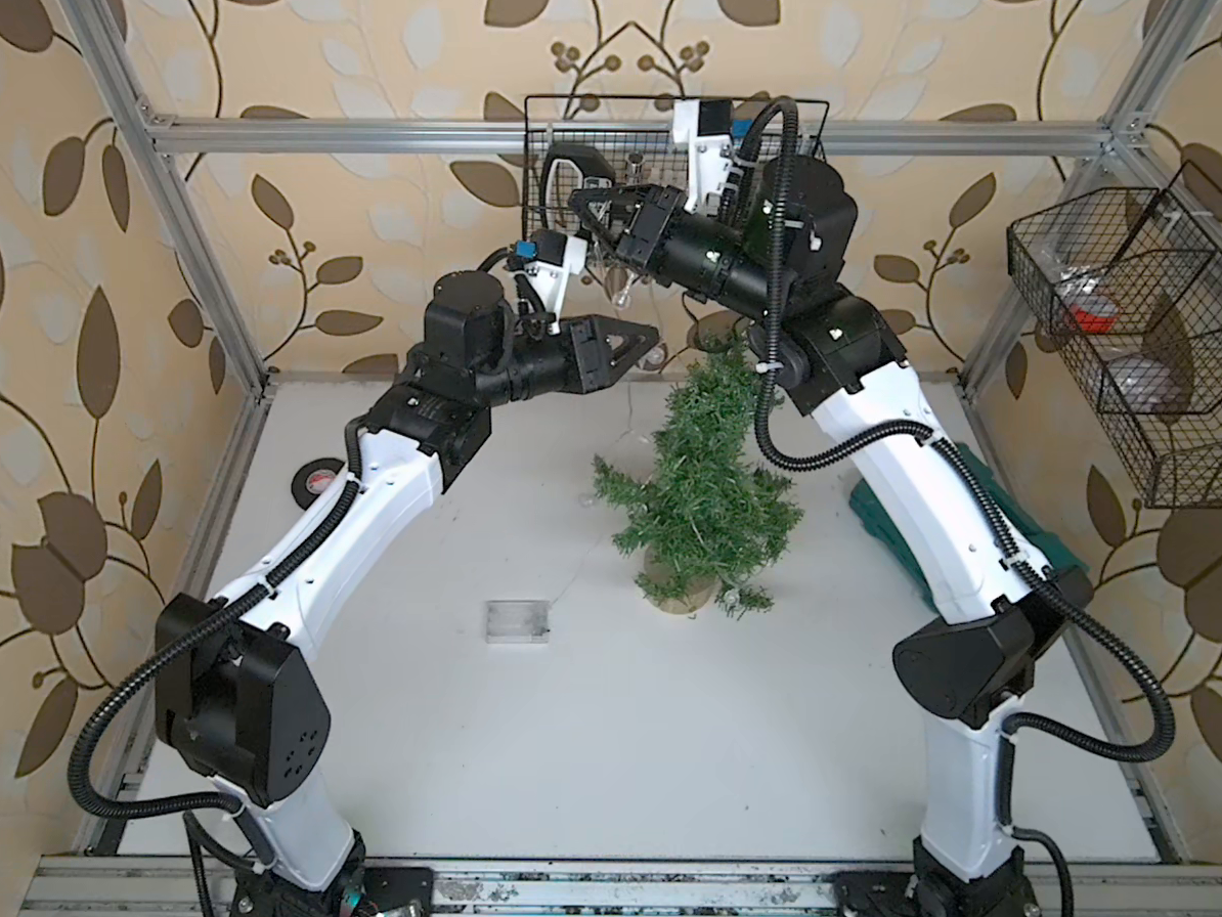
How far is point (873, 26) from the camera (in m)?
0.861
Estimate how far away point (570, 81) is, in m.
0.903
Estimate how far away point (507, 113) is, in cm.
92.7
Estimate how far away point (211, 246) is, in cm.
109.2
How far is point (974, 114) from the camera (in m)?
0.931
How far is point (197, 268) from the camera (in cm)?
108.9
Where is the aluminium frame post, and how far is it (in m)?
(136, 127), 0.921 m
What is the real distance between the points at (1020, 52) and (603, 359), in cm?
65.4
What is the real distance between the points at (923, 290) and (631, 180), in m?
0.562
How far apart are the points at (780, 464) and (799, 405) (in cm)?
5.7
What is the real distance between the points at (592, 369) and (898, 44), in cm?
58.0
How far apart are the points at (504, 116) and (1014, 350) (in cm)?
86.1
